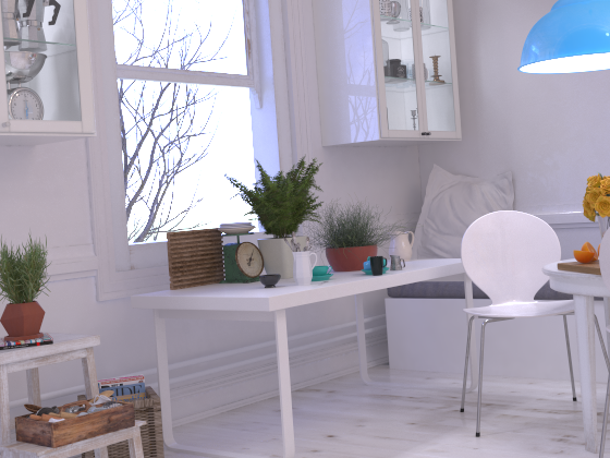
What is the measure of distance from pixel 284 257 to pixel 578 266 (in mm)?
1298

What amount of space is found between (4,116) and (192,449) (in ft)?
4.76

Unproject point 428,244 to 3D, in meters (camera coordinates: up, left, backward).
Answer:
(-0.09, -0.72, -5.59)

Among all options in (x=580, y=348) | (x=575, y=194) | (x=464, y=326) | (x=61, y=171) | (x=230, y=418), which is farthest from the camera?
(x=575, y=194)

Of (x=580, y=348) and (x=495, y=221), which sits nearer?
(x=580, y=348)

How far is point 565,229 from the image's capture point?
535cm

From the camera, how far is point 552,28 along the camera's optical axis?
361 cm

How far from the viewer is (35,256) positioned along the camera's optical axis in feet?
10.6

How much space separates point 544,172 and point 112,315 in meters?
2.61

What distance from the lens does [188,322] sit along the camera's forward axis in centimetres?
446

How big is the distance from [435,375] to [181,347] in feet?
4.51

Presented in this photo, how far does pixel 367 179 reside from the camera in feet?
18.2

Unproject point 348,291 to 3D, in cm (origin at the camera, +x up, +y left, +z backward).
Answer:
(-24, -17, -372)

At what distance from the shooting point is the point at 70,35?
139 inches

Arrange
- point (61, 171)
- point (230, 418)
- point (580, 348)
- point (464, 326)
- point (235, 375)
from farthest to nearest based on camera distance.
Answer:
1. point (464, 326)
2. point (235, 375)
3. point (230, 418)
4. point (61, 171)
5. point (580, 348)

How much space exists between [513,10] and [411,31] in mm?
685

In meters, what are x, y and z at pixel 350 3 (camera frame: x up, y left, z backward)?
(1.19, -0.24, -5.05)

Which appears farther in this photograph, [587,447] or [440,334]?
[440,334]

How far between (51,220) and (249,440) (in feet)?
3.88

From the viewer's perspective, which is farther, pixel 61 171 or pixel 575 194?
pixel 575 194

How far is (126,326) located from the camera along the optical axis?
165 inches

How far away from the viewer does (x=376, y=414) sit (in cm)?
420

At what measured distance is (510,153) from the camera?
5.54 m
